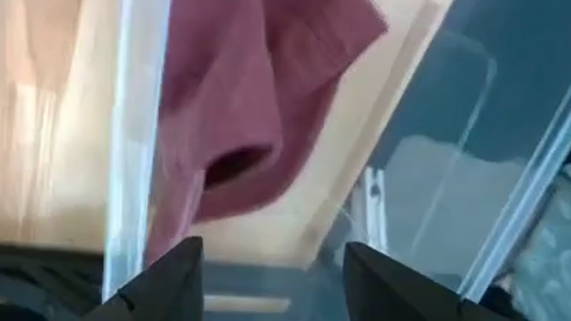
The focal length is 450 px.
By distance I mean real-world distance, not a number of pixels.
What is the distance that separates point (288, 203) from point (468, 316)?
29.2 centimetres

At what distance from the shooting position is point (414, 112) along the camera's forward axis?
368 mm

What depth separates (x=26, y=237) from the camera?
280mm

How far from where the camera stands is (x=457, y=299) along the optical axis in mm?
78

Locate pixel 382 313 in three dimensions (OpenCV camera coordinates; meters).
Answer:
(0.018, 0.029, 0.085)

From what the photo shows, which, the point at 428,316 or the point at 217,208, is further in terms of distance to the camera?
the point at 217,208

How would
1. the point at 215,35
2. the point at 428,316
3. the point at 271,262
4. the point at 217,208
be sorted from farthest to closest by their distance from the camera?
the point at 271,262
the point at 217,208
the point at 215,35
the point at 428,316

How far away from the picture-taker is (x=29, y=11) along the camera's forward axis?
0.224 m

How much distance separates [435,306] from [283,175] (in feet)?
0.844

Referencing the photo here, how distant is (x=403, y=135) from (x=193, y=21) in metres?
0.206

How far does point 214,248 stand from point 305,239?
3.24 inches

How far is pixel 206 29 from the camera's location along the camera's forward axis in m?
0.241

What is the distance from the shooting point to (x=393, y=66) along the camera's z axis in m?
0.341

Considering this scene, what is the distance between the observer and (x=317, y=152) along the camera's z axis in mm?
349

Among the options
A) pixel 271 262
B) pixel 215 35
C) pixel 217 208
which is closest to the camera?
pixel 215 35

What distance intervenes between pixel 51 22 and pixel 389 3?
0.214 meters

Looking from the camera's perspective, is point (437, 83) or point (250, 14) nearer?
point (250, 14)

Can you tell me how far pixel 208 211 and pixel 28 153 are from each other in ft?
0.406

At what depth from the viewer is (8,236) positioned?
274 mm

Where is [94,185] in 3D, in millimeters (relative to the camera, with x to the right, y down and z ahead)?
(-127, 16, 284)

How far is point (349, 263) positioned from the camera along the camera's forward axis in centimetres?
10.2

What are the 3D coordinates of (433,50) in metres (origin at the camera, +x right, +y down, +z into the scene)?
(0.109, -0.082, 0.349)

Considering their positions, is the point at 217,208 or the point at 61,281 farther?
the point at 217,208
